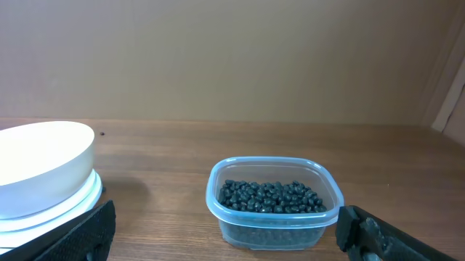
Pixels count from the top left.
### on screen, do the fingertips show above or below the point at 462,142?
Below.

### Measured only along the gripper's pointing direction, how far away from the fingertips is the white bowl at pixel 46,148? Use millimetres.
259 mm.

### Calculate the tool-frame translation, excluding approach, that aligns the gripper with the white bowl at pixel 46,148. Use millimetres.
Left: 301 mm, down: 113 mm.

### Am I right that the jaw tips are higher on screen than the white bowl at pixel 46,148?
No.

